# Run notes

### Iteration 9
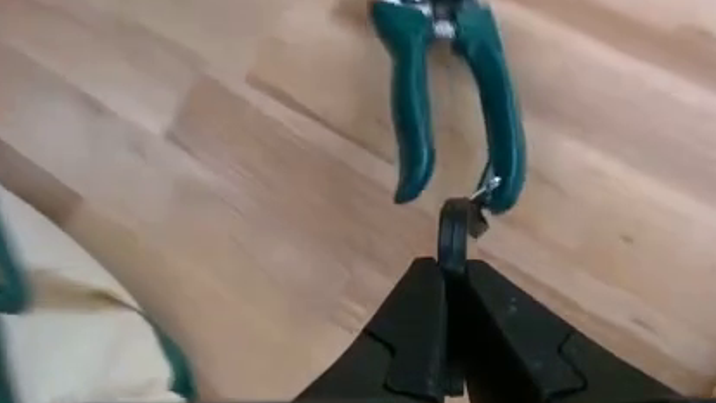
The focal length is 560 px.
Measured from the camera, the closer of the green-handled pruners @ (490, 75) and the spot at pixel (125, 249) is the green-handled pruners @ (490, 75).

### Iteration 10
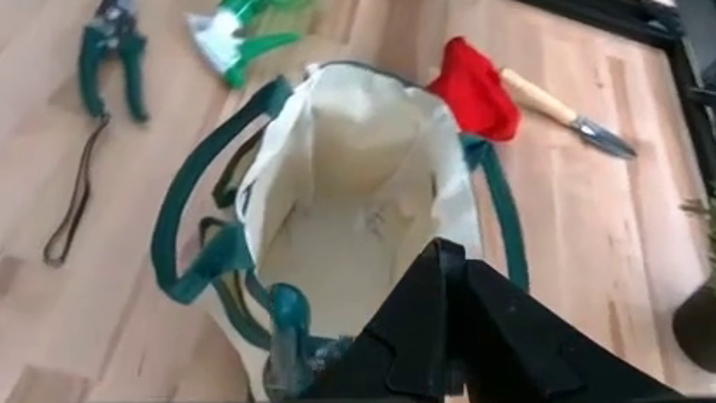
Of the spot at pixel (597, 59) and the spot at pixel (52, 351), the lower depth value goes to the spot at pixel (52, 351).
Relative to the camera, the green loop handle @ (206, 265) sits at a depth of 26 cm.
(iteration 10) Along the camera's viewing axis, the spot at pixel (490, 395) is 8 cm out.
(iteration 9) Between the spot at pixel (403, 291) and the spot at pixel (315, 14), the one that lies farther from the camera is the spot at pixel (315, 14).

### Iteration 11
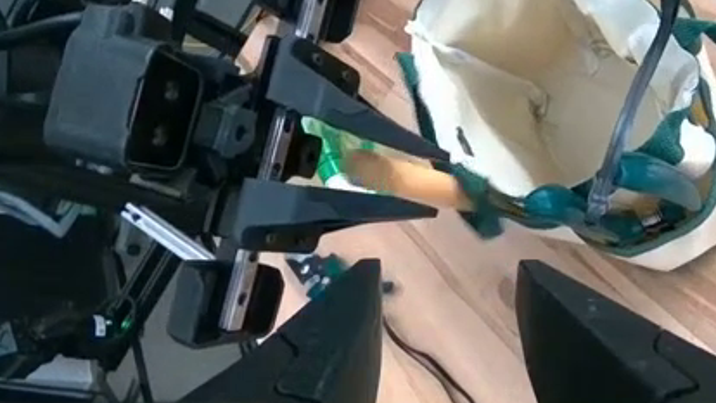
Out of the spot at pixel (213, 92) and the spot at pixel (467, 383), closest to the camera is the spot at pixel (213, 92).

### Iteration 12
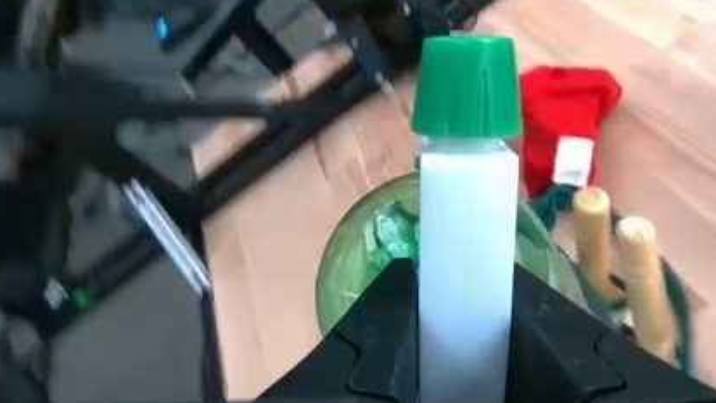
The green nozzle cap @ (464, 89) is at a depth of 8 cm.
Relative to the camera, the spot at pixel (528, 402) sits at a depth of 7 cm.
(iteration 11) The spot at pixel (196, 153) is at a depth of 25 cm.
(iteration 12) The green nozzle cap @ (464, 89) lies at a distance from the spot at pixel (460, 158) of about 1 cm.
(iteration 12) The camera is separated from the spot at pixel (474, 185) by 8 cm.
